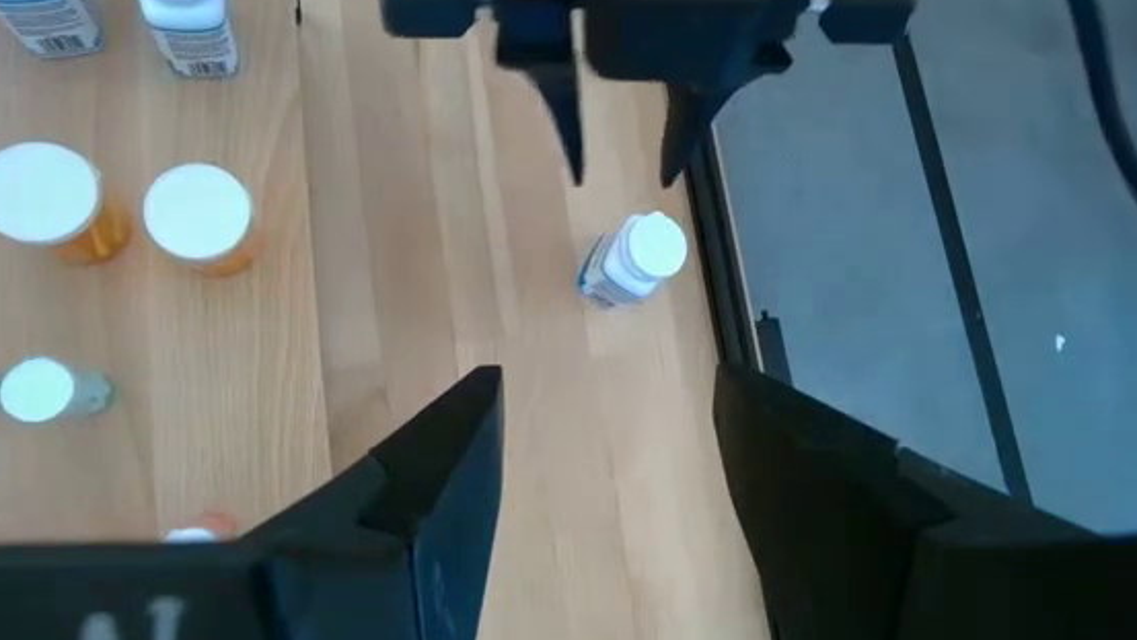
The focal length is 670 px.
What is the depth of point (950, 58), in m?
1.768
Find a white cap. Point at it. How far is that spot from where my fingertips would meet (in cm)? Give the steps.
Where the fingertips would meet: at (610, 403), depth ≈ 10.9 cm
White cap: at (40, 184), depth ≈ 28.6 cm
Ahead = object depth - fingertip depth = 28.6 - 10.9 = 17.7 cm
Right of the fingertips ≈ -23.0 cm
Down from the fingertips ≈ -6.4 cm
Straight-line distance = √(ahead² + right² + down²) = √(17.7² + (-23.0)² + (-6.4)²) = 29.7 cm
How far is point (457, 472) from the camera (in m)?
0.071
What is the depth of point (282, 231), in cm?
37.6
